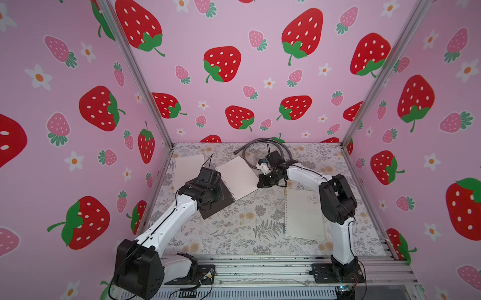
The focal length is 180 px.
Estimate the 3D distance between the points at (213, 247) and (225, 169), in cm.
44.3
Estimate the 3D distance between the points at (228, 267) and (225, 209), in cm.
26.2
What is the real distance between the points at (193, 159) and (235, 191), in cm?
36.0
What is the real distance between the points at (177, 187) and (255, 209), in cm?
45.4
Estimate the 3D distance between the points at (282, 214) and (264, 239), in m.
0.158
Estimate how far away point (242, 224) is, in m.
0.893
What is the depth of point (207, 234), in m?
0.866
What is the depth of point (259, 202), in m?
0.968
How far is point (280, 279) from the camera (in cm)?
74.4
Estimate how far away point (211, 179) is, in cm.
66.6
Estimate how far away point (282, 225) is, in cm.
88.9
